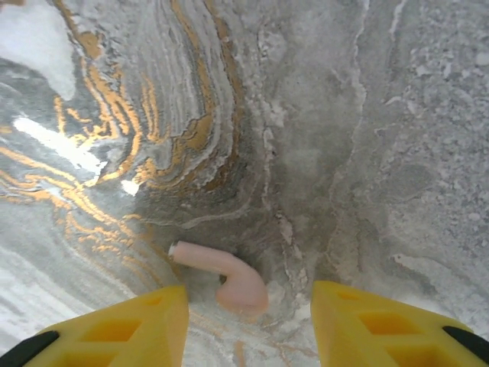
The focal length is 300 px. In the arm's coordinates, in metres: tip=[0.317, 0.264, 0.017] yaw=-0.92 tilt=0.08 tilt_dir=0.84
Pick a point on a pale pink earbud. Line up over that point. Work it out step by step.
Pale pink earbud: pixel (233, 279)
Spot straight below the gripper: (248, 296)
Gap right in the image ≈ -0.005 m
Gap up in the image ≈ 0.007 m
Image right, in the arm's axes = (cos(yaw), sin(yaw)) = (cos(-0.92), sin(-0.92)) = (0.606, -0.796)
Image up, in the arm's axes = (-sin(yaw), cos(yaw)) = (0.796, 0.606)
Move = gap right × image right + gap up × image up = -0.005 × (0.606, -0.796) + 0.007 × (0.796, 0.606) = (0.003, 0.008) m
Goal = tip + move = (0.317, 0.264) + (0.003, 0.008) = (0.320, 0.272) m
Distance to move = √(0.003² + 0.008²) = 0.009 m
Lined up already (within 0.02 m)? 0.009 < 0.02, so yes
